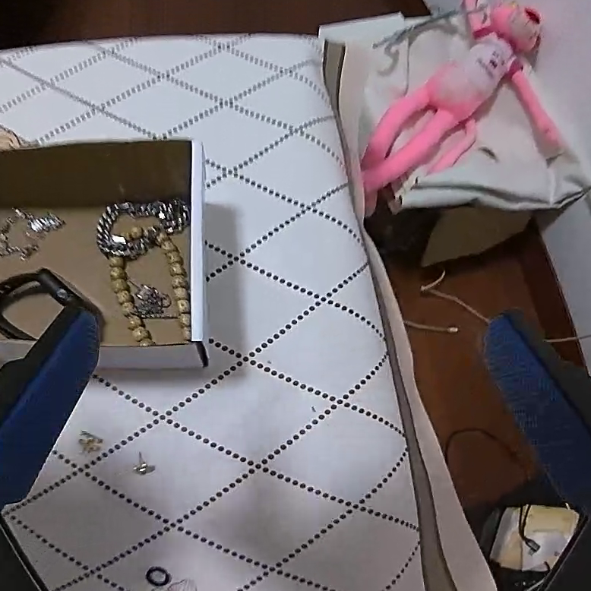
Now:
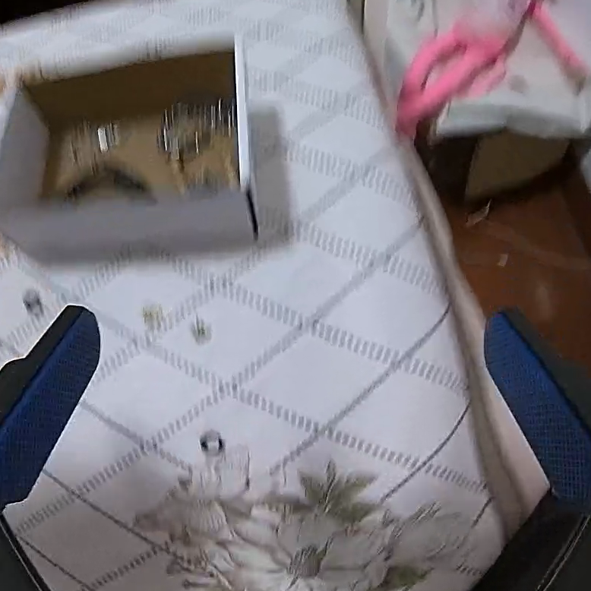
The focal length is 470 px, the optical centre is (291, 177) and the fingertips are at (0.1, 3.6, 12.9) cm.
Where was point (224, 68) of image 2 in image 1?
[178, 163]
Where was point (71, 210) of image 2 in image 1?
out of view
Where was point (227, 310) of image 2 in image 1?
[173, 444]
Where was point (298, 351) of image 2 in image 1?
[248, 491]
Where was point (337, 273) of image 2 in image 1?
[292, 412]
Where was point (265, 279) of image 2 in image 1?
[215, 415]
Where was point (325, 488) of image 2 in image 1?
out of view
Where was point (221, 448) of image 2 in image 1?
[168, 581]
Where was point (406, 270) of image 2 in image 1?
[365, 410]
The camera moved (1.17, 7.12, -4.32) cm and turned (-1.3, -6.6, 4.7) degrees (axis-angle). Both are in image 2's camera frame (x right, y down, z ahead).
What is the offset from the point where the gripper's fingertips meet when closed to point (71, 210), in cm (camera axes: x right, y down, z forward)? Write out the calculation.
Same point in image 1: out of view, so can't triangulate
Depth by eye ≈ 25.2 cm
Right of the camera ≈ -12.9 cm
Down from the camera ≈ 1.9 cm
From the fingertips = (right, down, depth) - fingertips = (-12.9, 1.9, 25.2) - (0.1, 3.6, 12.9) = (-13.0, -1.7, 12.3) cm
Between the fingers? no
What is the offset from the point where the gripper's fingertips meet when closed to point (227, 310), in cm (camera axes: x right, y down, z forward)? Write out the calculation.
Same point in image 1: (173, 444)
Lens distortion: too large to triangulate
Depth by eye ≈ 28.7 cm
Right of the camera ≈ -4.1 cm
Down from the camera ≈ 8.4 cm
From the fingertips = (right, down, depth) - fingertips = (-4.1, 8.4, 28.7) - (0.1, 3.6, 12.9) = (-4.2, 4.8, 15.8) cm
Between the fingers? no
